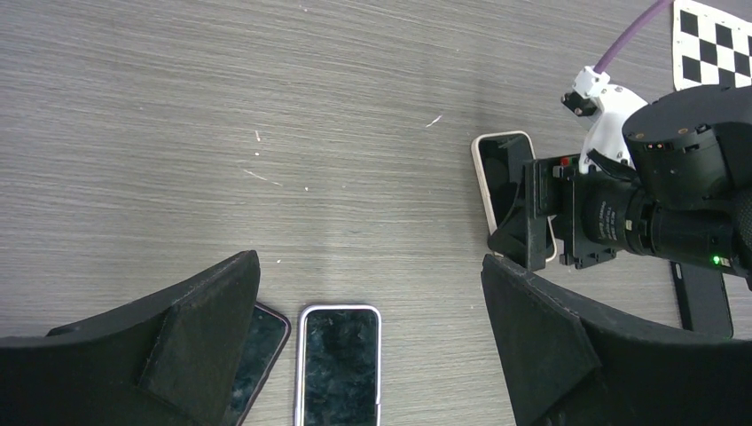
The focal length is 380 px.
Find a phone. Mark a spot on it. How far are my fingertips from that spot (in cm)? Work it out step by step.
Where the fingertips would meet: at (367, 261), depth ≈ 14.9 cm
Phone: at (338, 383), depth ≈ 34.3 cm
Ahead = object depth - fingertip depth = 34.3 - 14.9 = 19.4 cm
Right of the fingertips ≈ -3.1 cm
Down from the fingertips ≈ 13.4 cm
Straight-line distance = √(ahead² + right² + down²) = √(19.4² + (-3.1)² + 13.4²) = 23.8 cm
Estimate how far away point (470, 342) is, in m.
0.397
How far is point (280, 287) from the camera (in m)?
0.349
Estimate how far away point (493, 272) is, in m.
0.134
